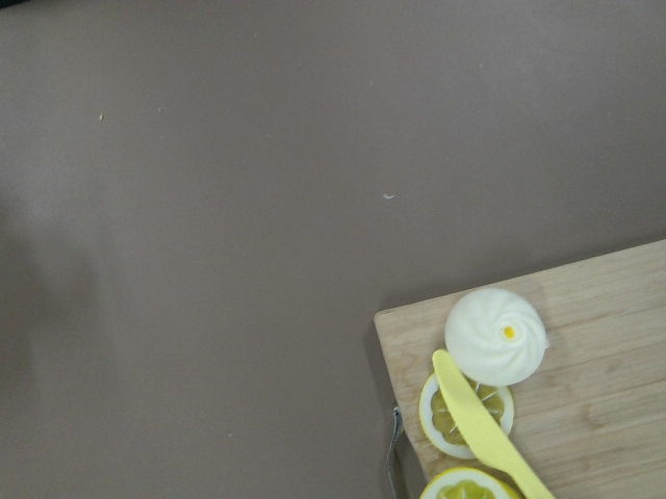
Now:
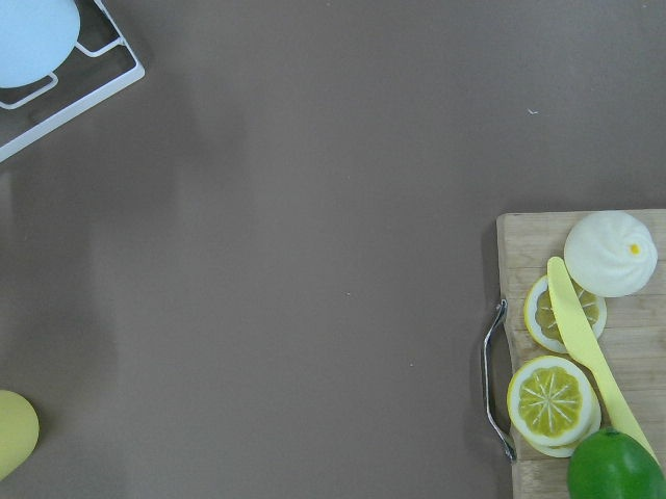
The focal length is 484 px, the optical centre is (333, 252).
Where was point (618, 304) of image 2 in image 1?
[524, 387]
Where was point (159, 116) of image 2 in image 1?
[8, 289]
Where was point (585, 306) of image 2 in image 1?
[485, 399]
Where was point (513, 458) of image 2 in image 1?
out of view
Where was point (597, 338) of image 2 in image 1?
[508, 433]
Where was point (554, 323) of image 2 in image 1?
[455, 427]
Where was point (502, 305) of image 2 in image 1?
[395, 414]
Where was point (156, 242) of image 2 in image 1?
[18, 424]
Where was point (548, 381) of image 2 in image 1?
[459, 498]
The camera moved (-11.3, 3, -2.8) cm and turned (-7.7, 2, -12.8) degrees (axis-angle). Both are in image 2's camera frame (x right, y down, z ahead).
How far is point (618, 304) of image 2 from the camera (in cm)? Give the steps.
Same point in image 1: (524, 387)
Lens distortion: small
Without the rotation = (524, 387) rotated by (7.7, -2, 12.8) degrees = (473, 353)
Disparity in x = 473 - 618 = -145 px
Pixels from centre = 473 - 333 = 140 px
Depth = (focal length * move right - pixels from centre * move ahead) / disparity = (484 * (-11.3) - 140 * (-2.8)) / (-145) = (-5469.2 - (-392)) / (-145) = -5077.2 / (-145) = 35.0 cm
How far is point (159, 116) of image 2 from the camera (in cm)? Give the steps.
Same point in image 1: (8, 289)
Lens distortion: small
Without the rotation = (8, 289) rotated by (7.7, -2, 12.8) degrees = (-13, 147)
Disparity in x = -13 - 159 = -172 px
Pixels from centre = -13 - 333 = -346 px
Depth = (focal length * move right - pixels from centre * move ahead) / disparity = (484 * (-11.3) - (-346) * (-2.8)) / (-172) = (-5469.2 - 968.8) / (-172) = -6438 / (-172) = 37.4 cm
